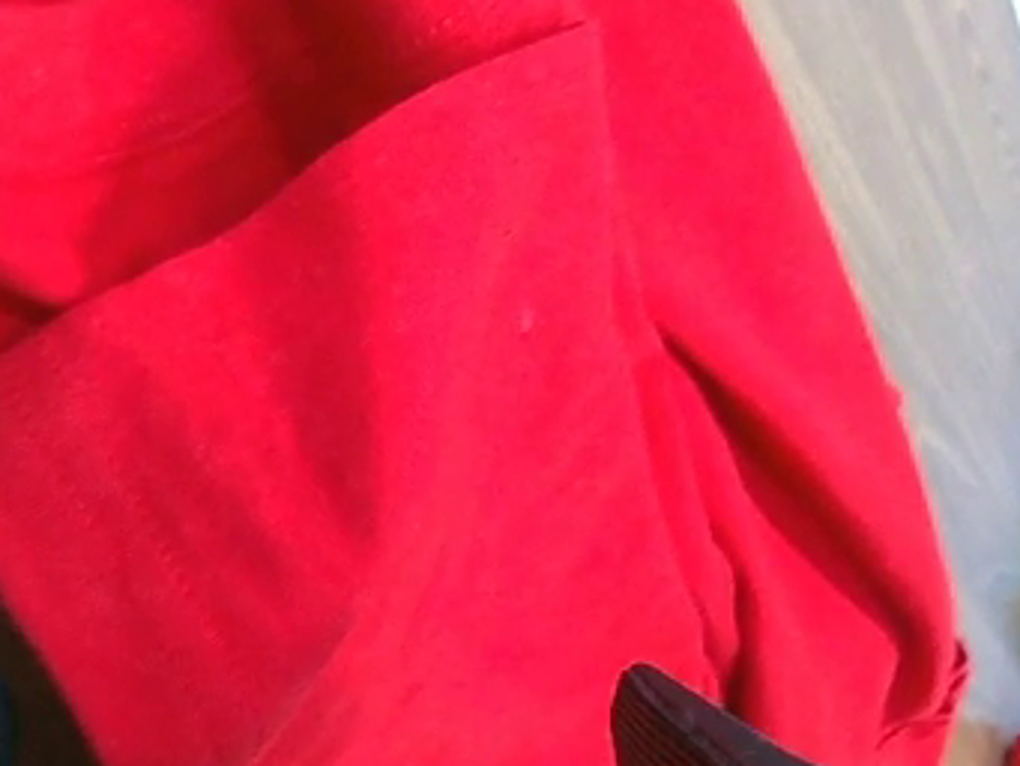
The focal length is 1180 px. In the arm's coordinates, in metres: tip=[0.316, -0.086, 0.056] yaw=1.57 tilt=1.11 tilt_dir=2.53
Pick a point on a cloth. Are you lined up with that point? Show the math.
Cloth: pixel (318, 190)
Going straight down, the gripper lands at: (220, 683)
Gap right in the picture: about 0.008 m
Gap up in the picture: about 0.066 m
Picture right, in the arm's axes = (cos(yaw), sin(yaw)) = (cos(1.57), sin(1.57)) = (0.001, 1.000)
Picture up, in the arm's axes = (-sin(yaw), cos(yaw)) = (-1.000, 0.001)
Move = gap right * picture right + gap up * picture up = 0.008 * (0.001, 1.000) + 0.066 * (-1.000, 0.001) = (-0.066, 0.008) m
Target = tip + move = (0.316, -0.086) + (-0.066, 0.008) = (0.250, -0.078) m
Length of the move = sqrt((-0.066)^2 + 0.008^2) = 0.066 m
Lined up (within 0.02 m)? 0.066 >= 0.02, so no
